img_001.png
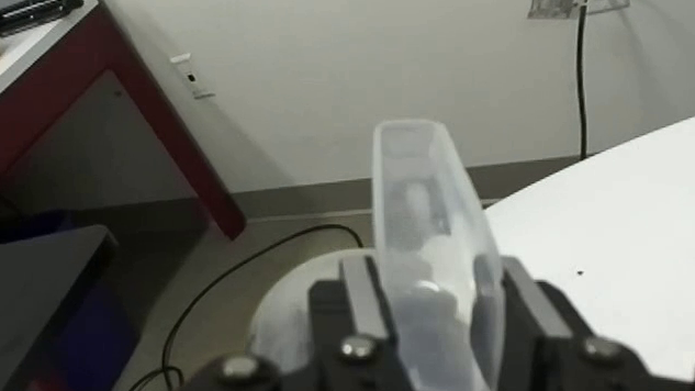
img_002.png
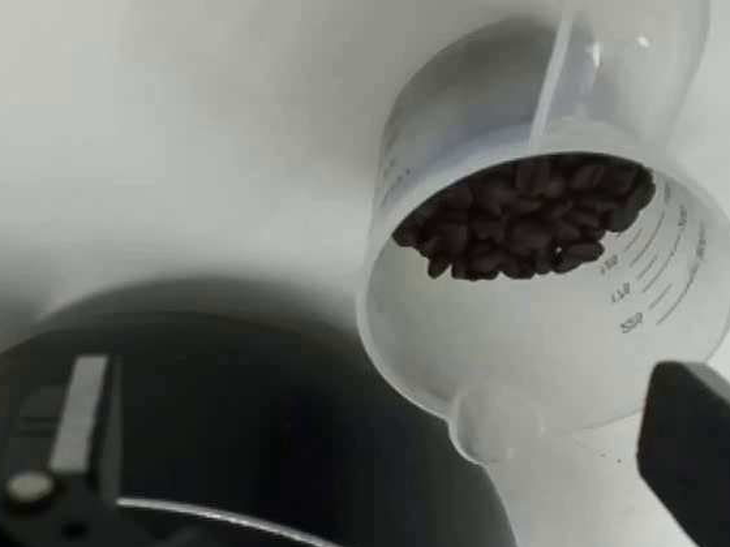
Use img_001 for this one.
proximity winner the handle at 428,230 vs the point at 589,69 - the handle at 428,230
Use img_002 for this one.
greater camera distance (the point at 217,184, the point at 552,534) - the point at 552,534
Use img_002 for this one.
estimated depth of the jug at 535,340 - 1 foot
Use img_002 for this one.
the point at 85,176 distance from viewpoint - 1 foot
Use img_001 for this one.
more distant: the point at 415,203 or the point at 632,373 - the point at 415,203
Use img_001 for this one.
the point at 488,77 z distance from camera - 5 feet
